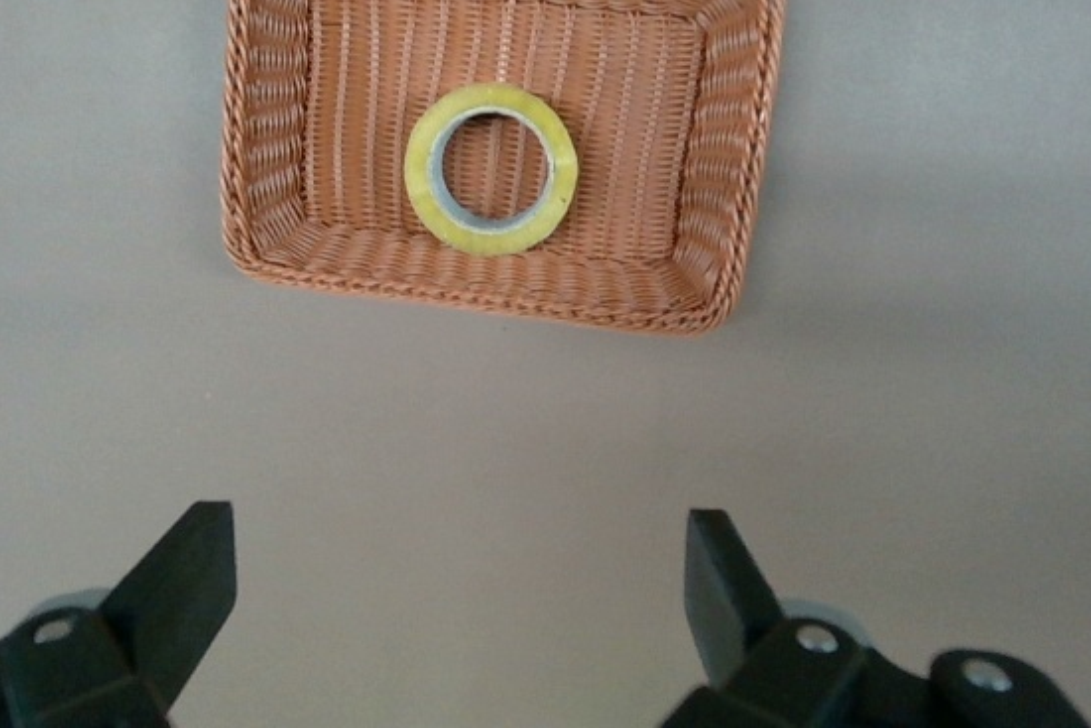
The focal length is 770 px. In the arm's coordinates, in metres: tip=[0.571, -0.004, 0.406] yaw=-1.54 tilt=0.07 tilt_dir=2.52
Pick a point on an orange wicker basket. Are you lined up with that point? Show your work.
Orange wicker basket: pixel (369, 8)
Going straight down, the gripper lands at: (520, 268)
Error right in the picture ~ -0.101 m
Error up in the picture ~ 0.183 m
Picture right, in the arm's axes = (cos(yaw), sin(yaw)) = (cos(-1.54), sin(-1.54)) = (0.031, -1.000)
Picture up, in the arm's axes = (-sin(yaw), cos(yaw)) = (1.000, 0.031)
Move = error right * picture right + error up * picture up = -0.101 * (0.031, -1.000) + 0.183 * (1.000, 0.031) = (0.180, 0.107) m
Target = tip + move = (0.571, -0.004) + (0.180, 0.107) = (0.751, 0.103) m
Length of the move = sqrt(0.180**2 + 0.107**2) = 0.209 m
Lined up (within 0.02 m)? 0.209 >= 0.02, so no
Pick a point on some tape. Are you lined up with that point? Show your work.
Tape: pixel (467, 231)
Going straight down, the gripper lands at: (520, 268)
Error right in the picture ~ -0.033 m
Error up in the picture ~ 0.030 m
Picture right, in the arm's axes = (cos(yaw), sin(yaw)) = (cos(-1.54), sin(-1.54)) = (0.031, -1.000)
Picture up, in the arm's axes = (-sin(yaw), cos(yaw)) = (1.000, 0.031)
Move = error right * picture right + error up * picture up = -0.033 * (0.031, -1.000) + 0.030 * (1.000, 0.031) = (0.029, 0.034) m
Target = tip + move = (0.571, -0.004) + (0.029, 0.034) = (0.600, 0.030) m
Length of the move = sqrt(0.029**2 + 0.034**2) = 0.045 m
Lined up (within 0.02 m)? 0.045 >= 0.02, so no
